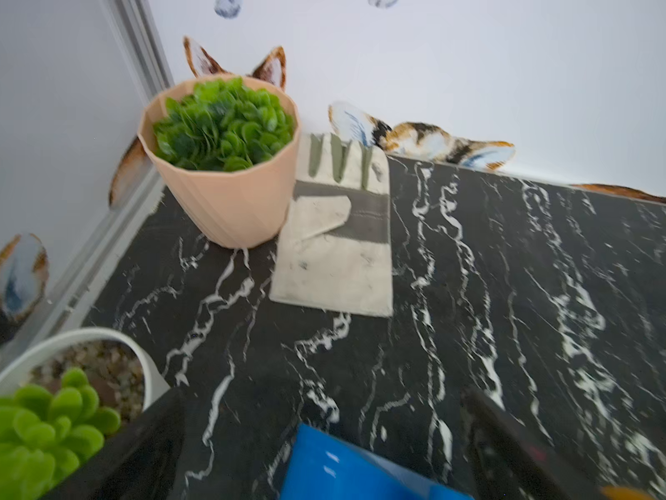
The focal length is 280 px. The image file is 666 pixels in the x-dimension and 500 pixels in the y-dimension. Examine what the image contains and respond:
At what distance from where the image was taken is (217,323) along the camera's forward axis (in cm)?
27.0

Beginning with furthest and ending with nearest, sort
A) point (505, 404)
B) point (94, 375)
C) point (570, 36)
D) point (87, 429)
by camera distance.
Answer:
1. point (570, 36)
2. point (505, 404)
3. point (94, 375)
4. point (87, 429)

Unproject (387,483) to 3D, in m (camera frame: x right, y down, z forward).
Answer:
(0.040, 0.164, 0.214)

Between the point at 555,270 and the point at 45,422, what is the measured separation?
1.535 ft

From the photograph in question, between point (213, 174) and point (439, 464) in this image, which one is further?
point (439, 464)

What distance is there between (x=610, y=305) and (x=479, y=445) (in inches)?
14.65

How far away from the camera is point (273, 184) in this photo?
0.244 metres

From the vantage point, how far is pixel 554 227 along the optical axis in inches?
15.31

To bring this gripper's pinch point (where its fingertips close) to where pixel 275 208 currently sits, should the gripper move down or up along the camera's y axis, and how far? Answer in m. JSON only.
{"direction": "up", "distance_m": 0.088}

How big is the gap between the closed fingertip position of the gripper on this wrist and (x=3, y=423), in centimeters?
15.5

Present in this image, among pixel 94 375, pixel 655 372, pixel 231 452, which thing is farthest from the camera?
pixel 655 372

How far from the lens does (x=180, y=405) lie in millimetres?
91

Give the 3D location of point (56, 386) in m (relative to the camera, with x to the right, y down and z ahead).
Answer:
(-0.162, 0.074, 0.159)

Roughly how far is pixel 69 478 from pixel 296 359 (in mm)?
210

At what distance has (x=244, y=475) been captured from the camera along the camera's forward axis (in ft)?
0.704

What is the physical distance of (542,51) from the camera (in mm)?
340

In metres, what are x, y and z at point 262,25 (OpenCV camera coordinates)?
(-0.092, -0.272, 0.353)

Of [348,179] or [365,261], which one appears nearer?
[365,261]

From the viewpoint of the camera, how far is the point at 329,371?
0.852 feet

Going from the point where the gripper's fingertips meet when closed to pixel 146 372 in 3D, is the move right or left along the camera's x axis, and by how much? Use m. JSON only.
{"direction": "left", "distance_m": 0.109}

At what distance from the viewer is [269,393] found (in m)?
0.245

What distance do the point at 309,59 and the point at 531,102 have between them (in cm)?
30.7

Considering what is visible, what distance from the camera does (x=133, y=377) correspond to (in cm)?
17.4

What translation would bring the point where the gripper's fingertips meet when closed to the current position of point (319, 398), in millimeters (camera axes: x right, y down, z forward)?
(-9, 73, 151)

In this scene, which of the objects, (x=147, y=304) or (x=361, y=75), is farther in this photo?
(x=361, y=75)

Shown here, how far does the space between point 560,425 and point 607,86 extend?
0.382m

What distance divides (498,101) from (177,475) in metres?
0.523
